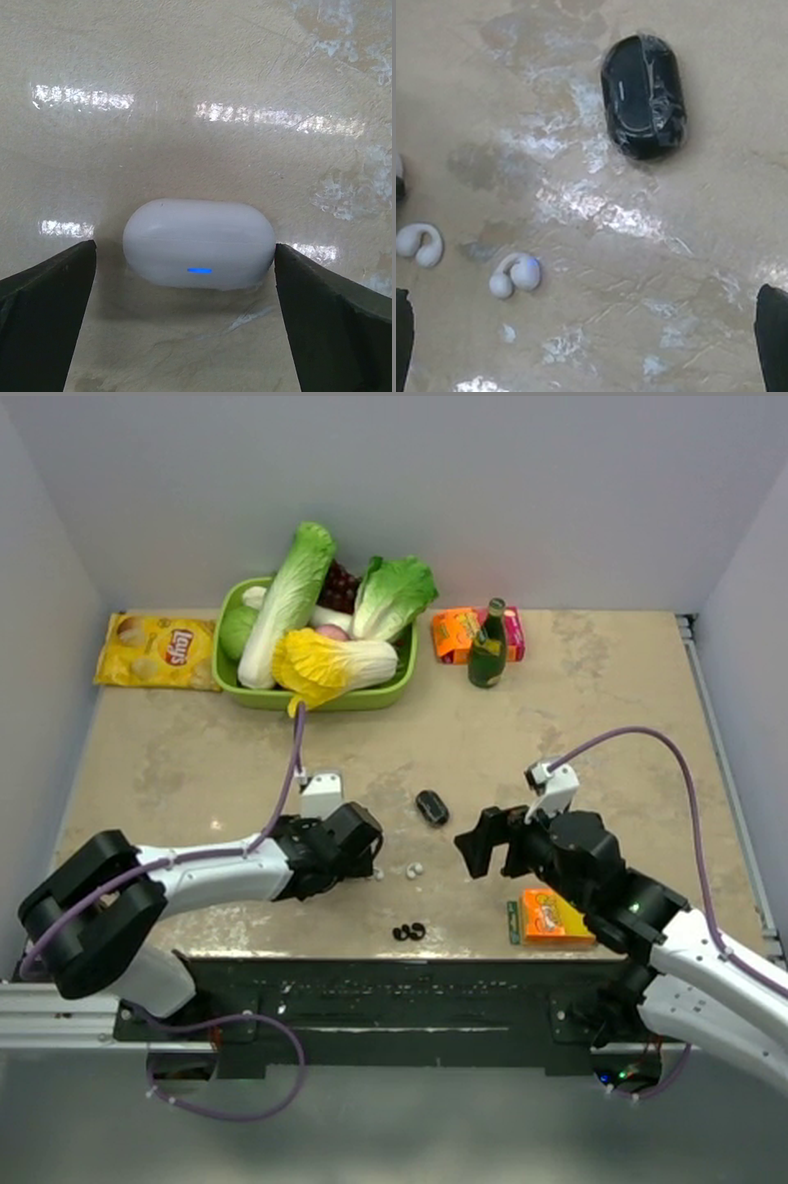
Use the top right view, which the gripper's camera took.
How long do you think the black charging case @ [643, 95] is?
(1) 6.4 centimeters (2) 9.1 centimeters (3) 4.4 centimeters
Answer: (1)
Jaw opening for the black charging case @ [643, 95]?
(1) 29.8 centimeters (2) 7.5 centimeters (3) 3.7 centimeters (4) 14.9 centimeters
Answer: (3)
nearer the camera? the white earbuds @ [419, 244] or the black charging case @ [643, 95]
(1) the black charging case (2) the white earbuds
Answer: (1)
